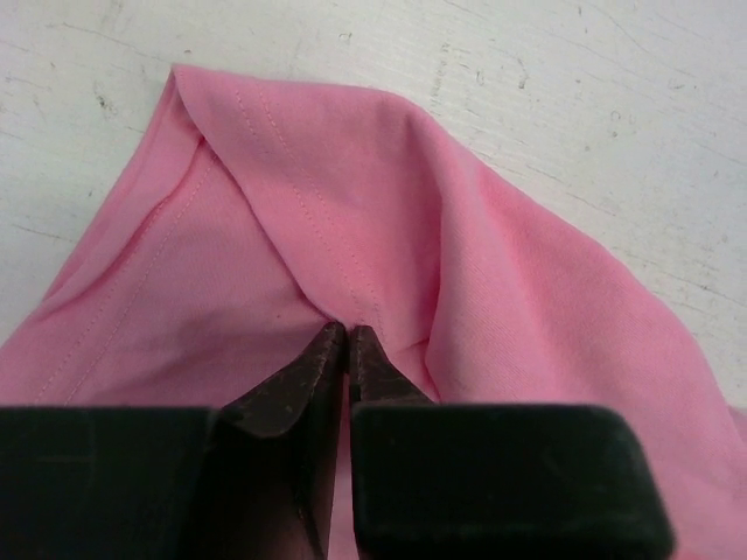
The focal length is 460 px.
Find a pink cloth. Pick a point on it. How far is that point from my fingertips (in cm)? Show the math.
Where the fingertips would meet: pixel (348, 336), depth ≈ 14.9 cm
Pink cloth: pixel (273, 209), depth ≈ 14.2 cm
Ahead = object depth - fingertip depth = 14.2 - 14.9 = -0.7 cm
Right of the fingertips ≈ -2.3 cm
Down from the fingertips ≈ -4.0 cm
Total distance = √(ahead² + right² + down²) = √((-0.7)² + (-2.3)² + (-4.0)²) = 4.7 cm
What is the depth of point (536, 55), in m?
0.17
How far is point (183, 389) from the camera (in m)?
0.14
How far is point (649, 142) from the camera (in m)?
0.18
